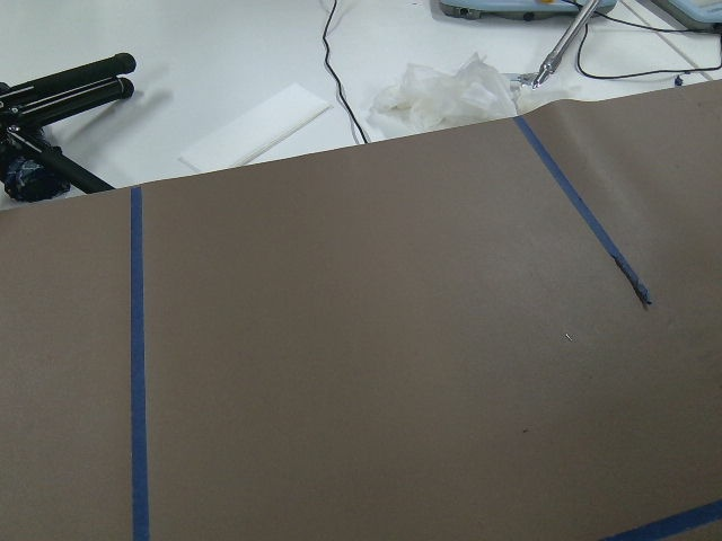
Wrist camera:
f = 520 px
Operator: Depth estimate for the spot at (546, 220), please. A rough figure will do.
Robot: about 48 centimeters
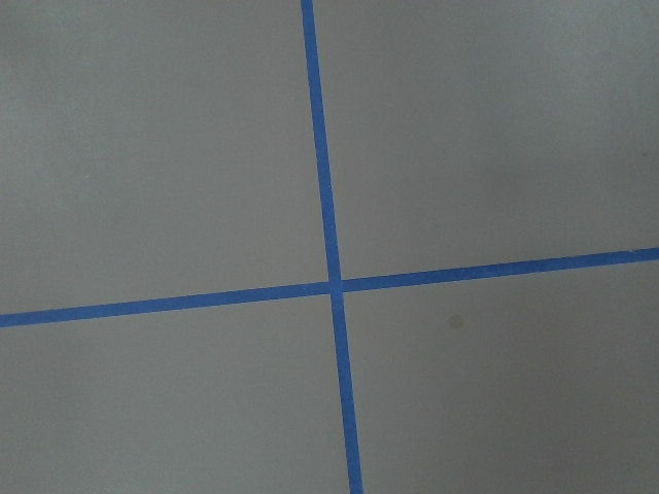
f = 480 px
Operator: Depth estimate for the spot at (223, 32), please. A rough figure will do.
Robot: about 40 centimeters
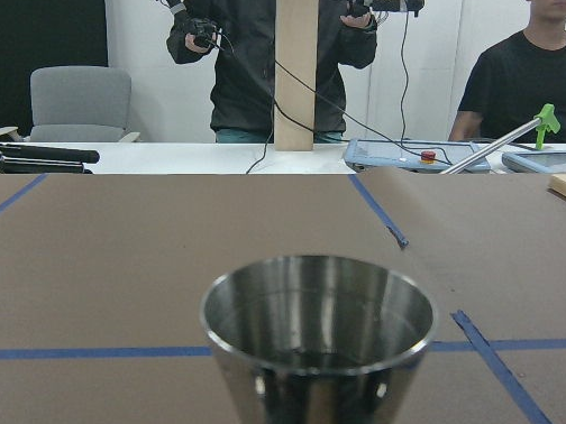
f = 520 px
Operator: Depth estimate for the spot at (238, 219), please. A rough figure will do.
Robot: about 53 centimeters
